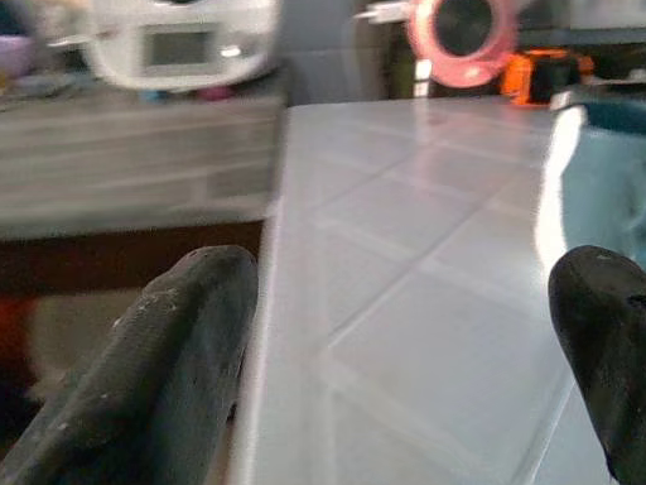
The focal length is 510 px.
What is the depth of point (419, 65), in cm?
70.4
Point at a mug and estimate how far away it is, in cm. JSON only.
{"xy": [632, 178], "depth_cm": 23.6}
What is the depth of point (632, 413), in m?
0.072
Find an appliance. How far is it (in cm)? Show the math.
Position in the image: (186, 19)
Edges: (86, 17), (281, 17)
Span in pixels = 281 − 86 = 195 px
Actual span ≈ 28.5 cm
Depth = focal length × actual span ÷ span in pixels = 510 × 28.5 ÷ 195 = 74.5 cm
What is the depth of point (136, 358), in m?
0.062
